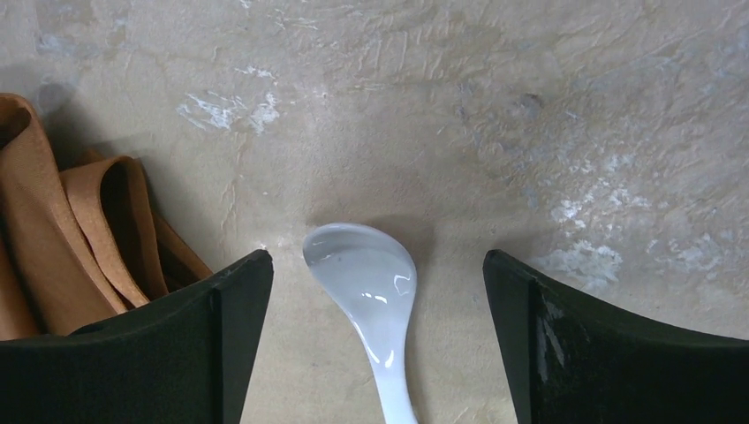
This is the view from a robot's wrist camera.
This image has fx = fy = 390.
What's the lateral misalignment of the white spoon relative to the jaws? The lateral shift required before the jaws line up with the white spoon is 0.3 inches to the left.
